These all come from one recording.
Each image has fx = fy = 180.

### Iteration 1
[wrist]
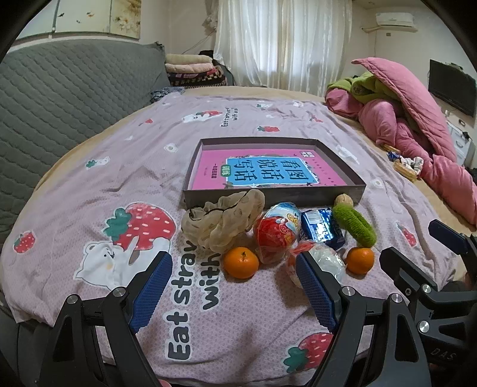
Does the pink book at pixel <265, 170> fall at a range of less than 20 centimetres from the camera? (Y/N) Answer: N

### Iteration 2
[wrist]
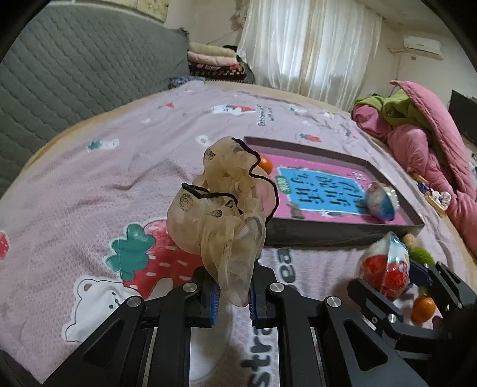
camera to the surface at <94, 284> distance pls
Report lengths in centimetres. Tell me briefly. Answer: It's about 11.3 centimetres away.
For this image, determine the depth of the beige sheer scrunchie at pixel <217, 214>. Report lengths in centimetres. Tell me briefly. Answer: Around 9.3 centimetres.
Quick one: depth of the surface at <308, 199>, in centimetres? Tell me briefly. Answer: About 24.4 centimetres from the camera.

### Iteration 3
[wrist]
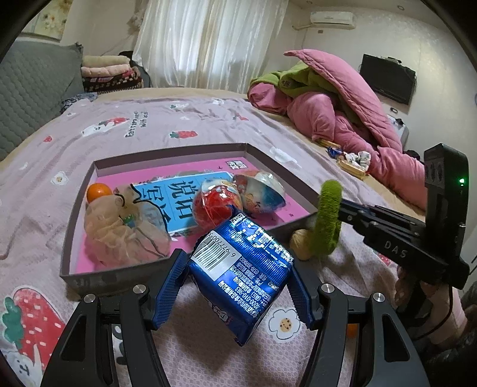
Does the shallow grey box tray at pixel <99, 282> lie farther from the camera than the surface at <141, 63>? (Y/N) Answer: N
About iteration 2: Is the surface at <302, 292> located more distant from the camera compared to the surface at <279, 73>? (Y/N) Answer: N
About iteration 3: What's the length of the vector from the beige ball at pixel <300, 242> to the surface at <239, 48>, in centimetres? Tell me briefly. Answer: Around 311.9 centimetres, point to point.
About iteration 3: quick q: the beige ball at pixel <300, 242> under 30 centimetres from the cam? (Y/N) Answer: Y
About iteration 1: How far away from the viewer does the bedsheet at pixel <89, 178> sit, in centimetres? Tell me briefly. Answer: Roughly 32.9 centimetres.
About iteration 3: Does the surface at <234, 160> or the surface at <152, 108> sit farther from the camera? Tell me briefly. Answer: It's the surface at <152, 108>.
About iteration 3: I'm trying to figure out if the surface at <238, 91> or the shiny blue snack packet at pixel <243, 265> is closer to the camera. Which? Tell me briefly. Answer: The shiny blue snack packet at pixel <243, 265>, I think.
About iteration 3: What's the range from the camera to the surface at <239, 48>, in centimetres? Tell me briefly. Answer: Estimated at 210.1 centimetres.
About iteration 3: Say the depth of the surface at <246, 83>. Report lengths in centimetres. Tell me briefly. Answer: About 257.7 centimetres from the camera.
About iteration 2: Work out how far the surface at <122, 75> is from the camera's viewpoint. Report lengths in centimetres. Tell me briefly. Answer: Its depth is about 56.7 centimetres.
